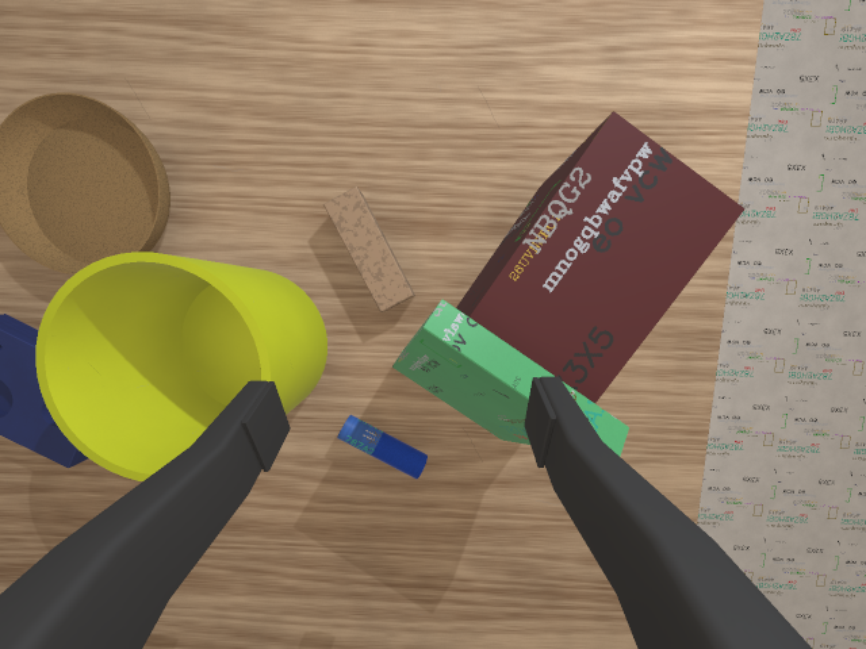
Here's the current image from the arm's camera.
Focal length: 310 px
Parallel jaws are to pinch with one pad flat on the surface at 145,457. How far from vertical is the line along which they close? 90°.
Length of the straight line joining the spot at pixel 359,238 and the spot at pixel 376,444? 0.14 m.
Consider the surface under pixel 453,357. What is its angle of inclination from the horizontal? 63°.
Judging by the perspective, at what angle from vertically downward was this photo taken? 6°.
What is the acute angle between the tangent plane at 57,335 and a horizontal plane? 90°.
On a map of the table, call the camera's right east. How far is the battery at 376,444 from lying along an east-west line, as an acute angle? 29°.
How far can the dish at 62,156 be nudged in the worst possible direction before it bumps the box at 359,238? 0.11 m.
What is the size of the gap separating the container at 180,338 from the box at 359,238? 0.04 m.
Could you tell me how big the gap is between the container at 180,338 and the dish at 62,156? 0.03 m.
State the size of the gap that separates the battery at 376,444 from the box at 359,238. 0.08 m.
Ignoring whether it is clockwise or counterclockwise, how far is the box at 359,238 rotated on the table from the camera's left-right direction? 63°.
